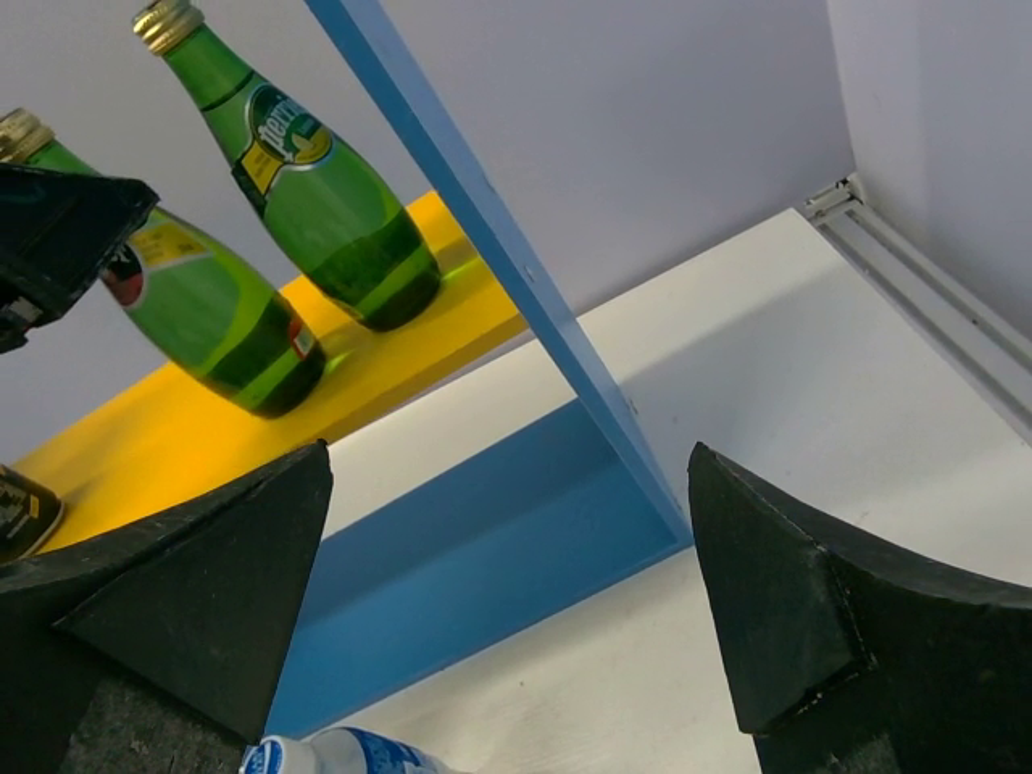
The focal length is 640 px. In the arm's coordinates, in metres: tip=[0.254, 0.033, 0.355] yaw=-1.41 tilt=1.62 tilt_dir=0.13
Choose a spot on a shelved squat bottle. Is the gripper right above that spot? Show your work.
Shelved squat bottle: at (320, 200)
Going straight down, the gripper lands at: (806, 770)
Gap right in the picture ≈ -0.111 m
Gap up in the picture ≈ 0.193 m
Picture right, in the arm's axes = (cos(yaw), sin(yaw)) = (cos(-1.41), sin(-1.41)) = (0.160, -0.987)
Picture up, in the arm's axes = (-sin(yaw), cos(yaw)) = (0.987, 0.160)
Move = gap right × picture right + gap up × picture up = -0.111 × (0.160, -0.987) + 0.193 × (0.987, 0.160) = (0.173, 0.140) m
Target = tip + move = (0.254, 0.033) + (0.173, 0.140) = (0.427, 0.173) m
Length of the move = √(0.173² + 0.140²) = 0.223 m
Lined up (within 0.02 m)? 0.223 ≥ 0.02, so no
